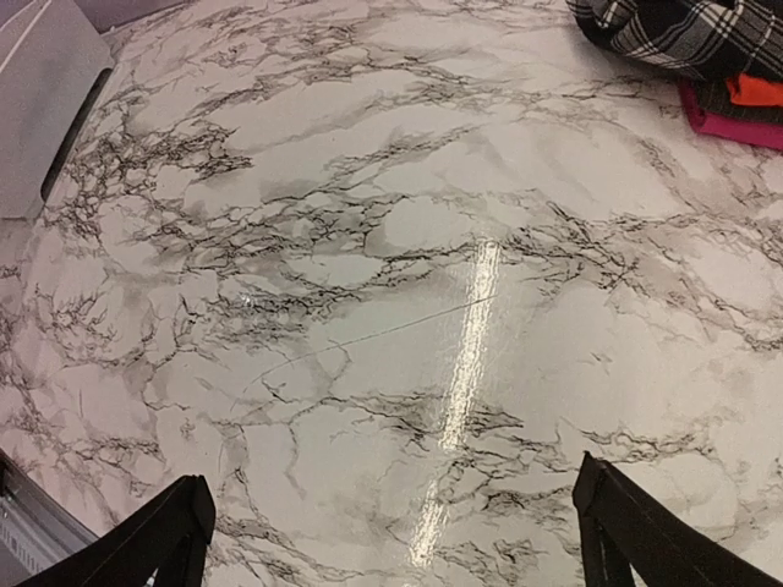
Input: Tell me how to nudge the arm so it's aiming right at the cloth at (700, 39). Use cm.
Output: 20.8 right / 15.3 up
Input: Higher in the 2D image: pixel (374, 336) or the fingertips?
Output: pixel (374, 336)
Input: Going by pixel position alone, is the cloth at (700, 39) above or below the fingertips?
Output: above
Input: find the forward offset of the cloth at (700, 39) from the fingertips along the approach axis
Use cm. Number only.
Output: 17.6
